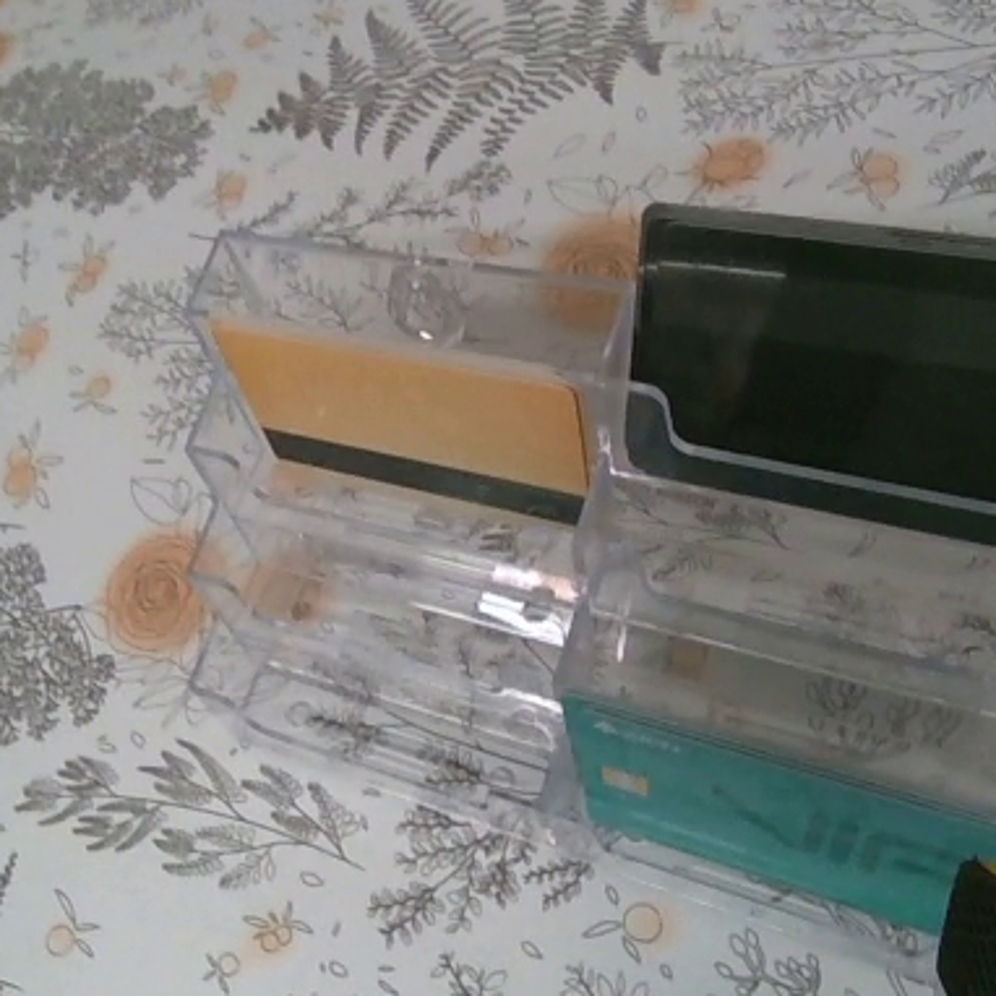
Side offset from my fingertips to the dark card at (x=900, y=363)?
8.2 cm to the right

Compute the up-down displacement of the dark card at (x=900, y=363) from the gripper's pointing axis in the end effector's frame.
2.2 cm up

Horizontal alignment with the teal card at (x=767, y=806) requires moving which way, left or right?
Right

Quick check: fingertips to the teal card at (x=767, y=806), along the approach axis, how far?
9.7 cm

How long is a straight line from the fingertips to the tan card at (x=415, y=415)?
14.4 cm

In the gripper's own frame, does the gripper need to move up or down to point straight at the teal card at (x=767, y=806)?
Down

